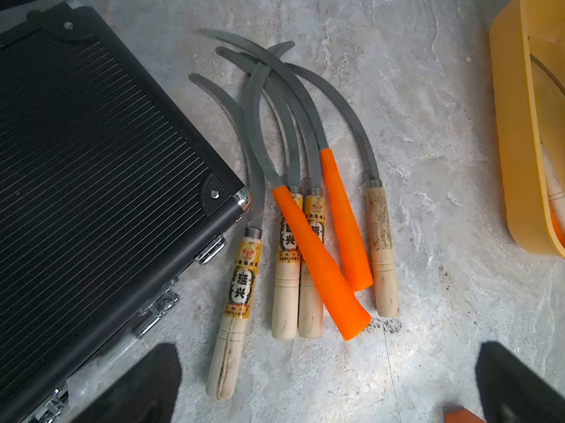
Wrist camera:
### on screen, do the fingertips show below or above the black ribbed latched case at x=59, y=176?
below

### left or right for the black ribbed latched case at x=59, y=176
left

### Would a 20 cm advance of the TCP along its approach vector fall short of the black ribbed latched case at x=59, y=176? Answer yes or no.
no

